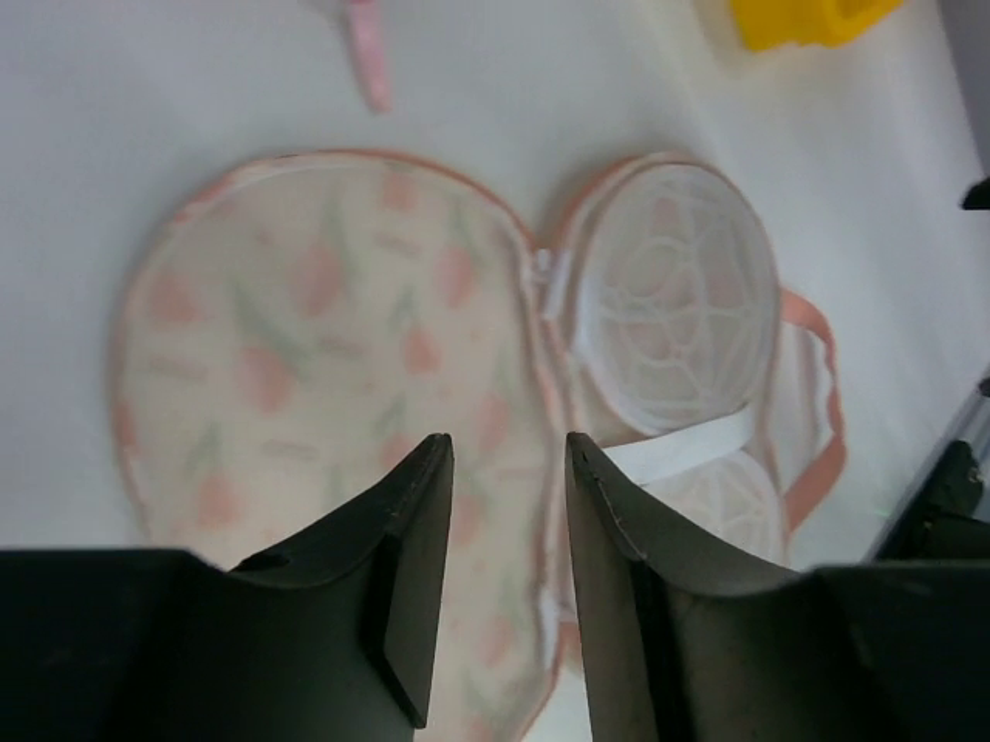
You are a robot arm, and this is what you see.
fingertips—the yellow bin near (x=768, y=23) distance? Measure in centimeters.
Roughly 34.1 centimeters.
